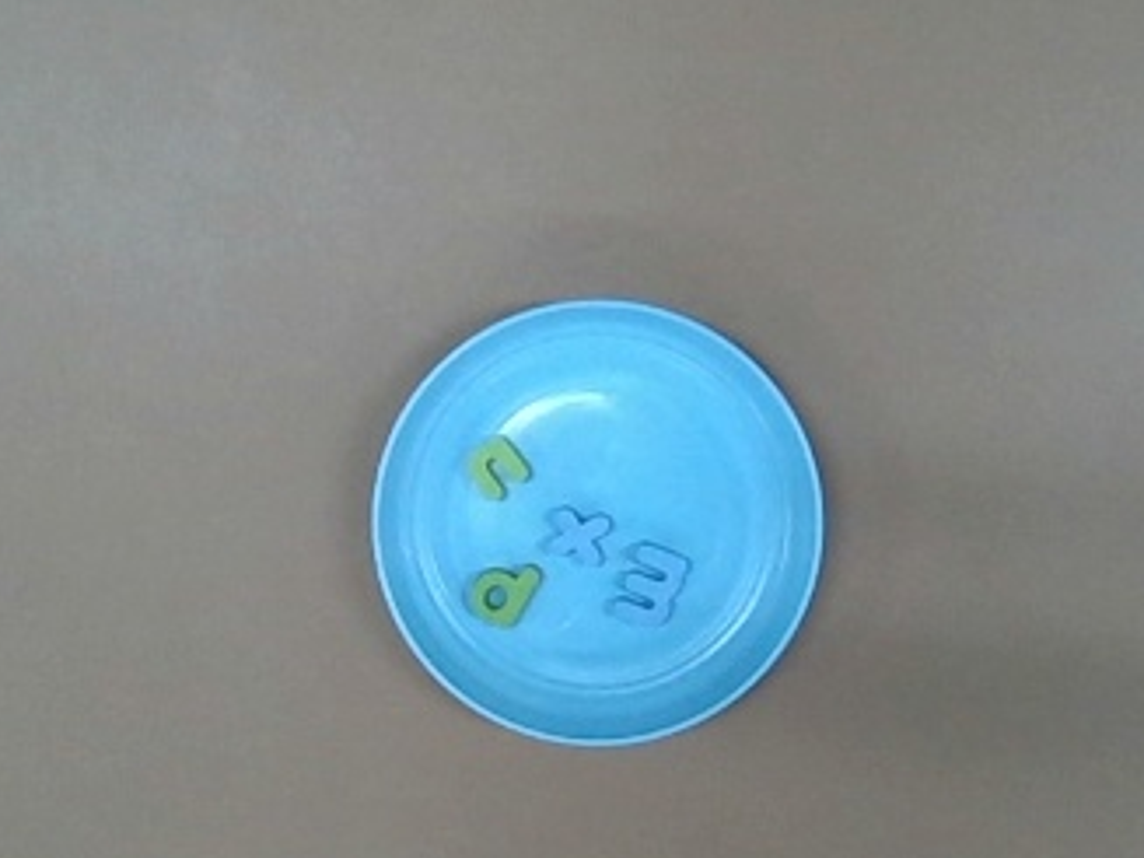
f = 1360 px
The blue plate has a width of 20 centimetres.
